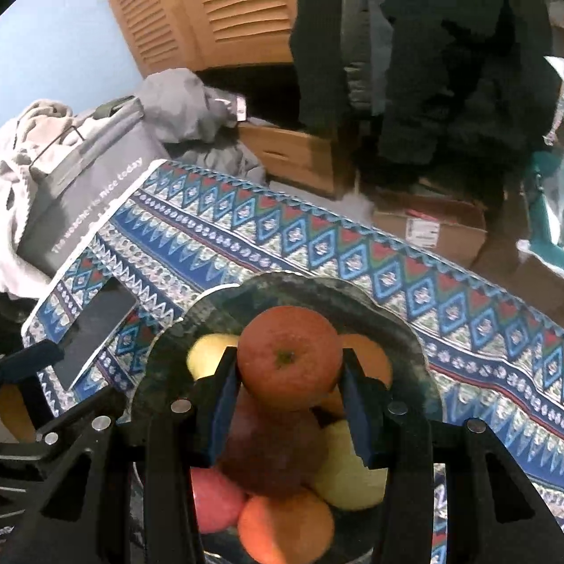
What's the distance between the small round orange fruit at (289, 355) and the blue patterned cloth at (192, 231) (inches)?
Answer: About 11.3 in apart.
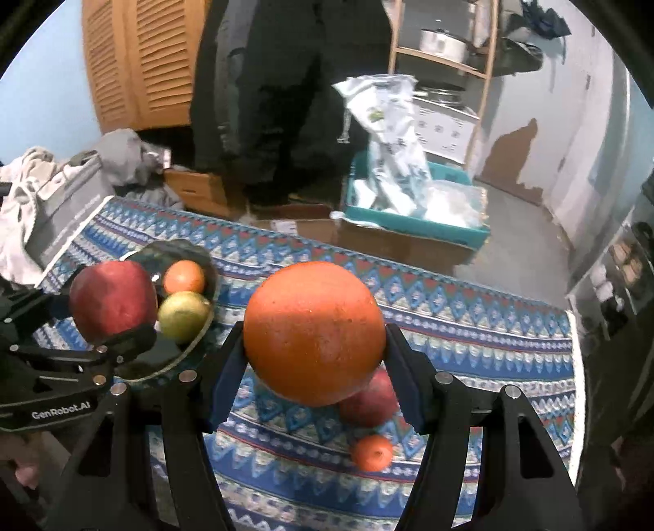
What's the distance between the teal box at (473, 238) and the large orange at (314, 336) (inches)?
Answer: About 21.8 in apart.
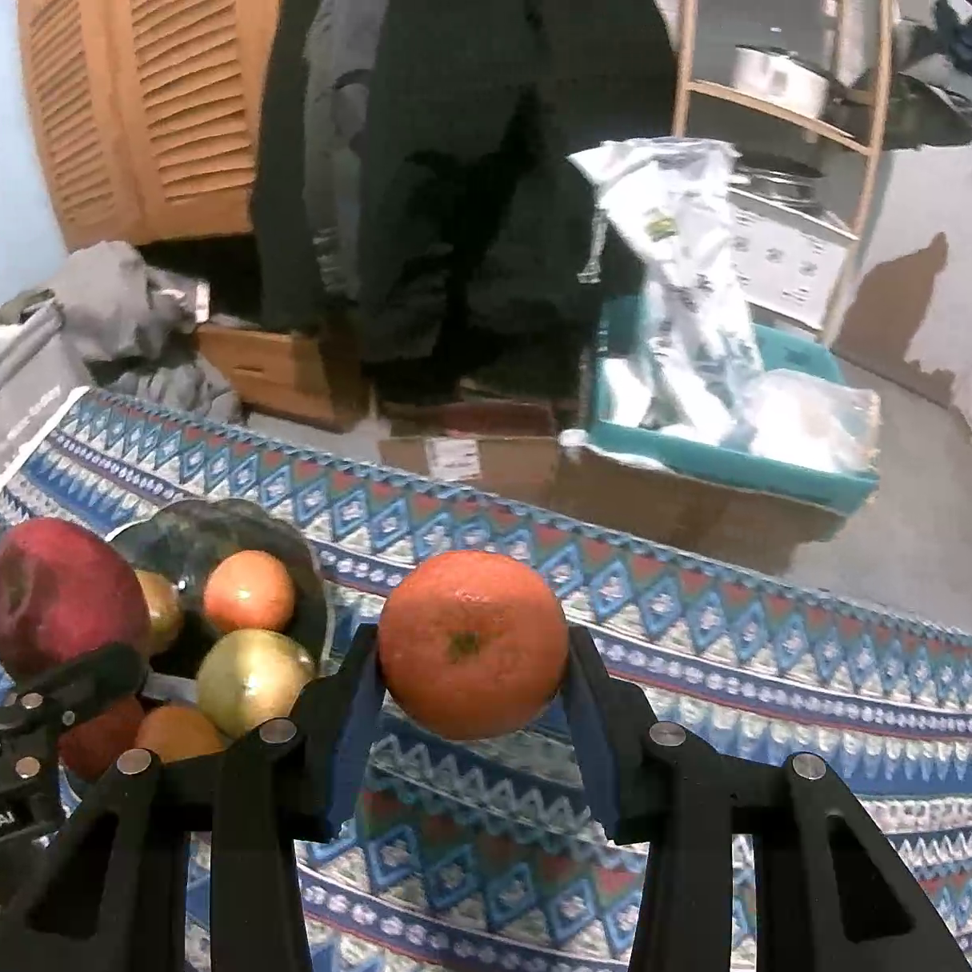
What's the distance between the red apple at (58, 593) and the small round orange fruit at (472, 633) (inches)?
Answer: About 5.5 in apart.
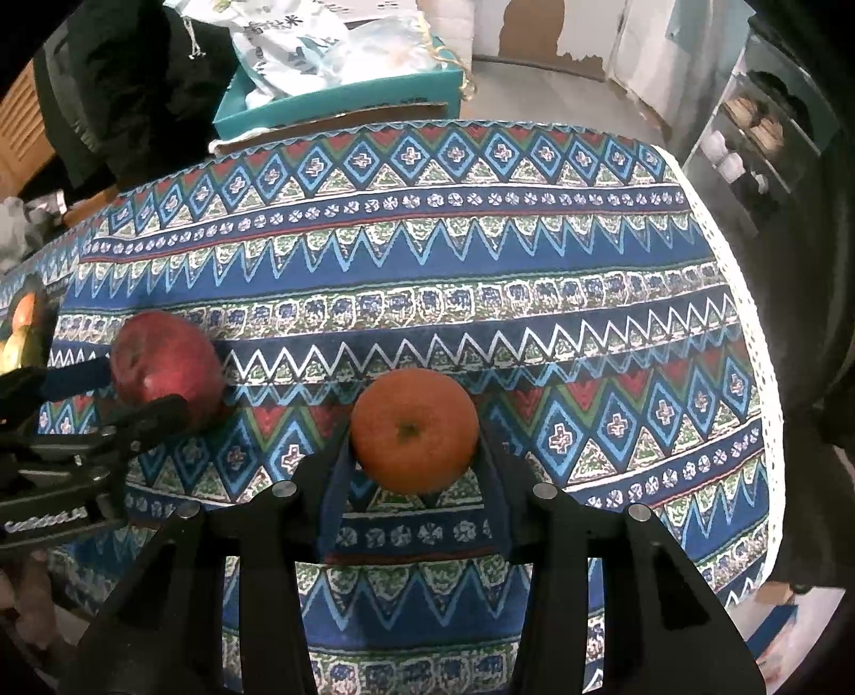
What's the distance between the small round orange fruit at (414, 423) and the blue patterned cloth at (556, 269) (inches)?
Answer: About 6.2 in apart.
